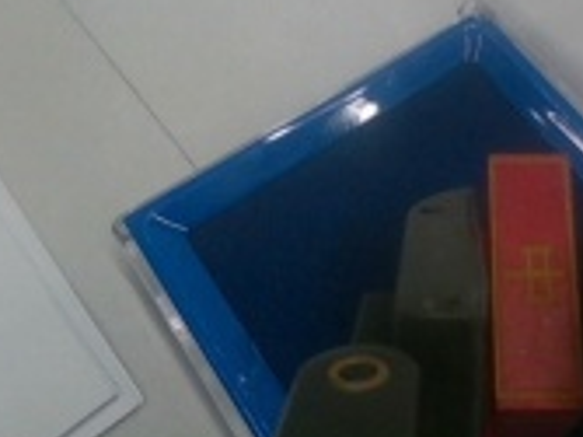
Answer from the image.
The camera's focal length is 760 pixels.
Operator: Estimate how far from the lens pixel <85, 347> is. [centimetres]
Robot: It's about 15.6 cm away.
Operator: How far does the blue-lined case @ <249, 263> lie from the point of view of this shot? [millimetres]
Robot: Looks like 141 mm.
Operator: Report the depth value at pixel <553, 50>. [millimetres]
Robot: Its depth is about 167 mm.
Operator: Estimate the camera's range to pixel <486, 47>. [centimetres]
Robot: It's about 15.0 cm away.
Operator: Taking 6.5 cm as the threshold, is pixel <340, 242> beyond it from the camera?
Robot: yep
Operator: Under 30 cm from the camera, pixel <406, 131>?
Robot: yep
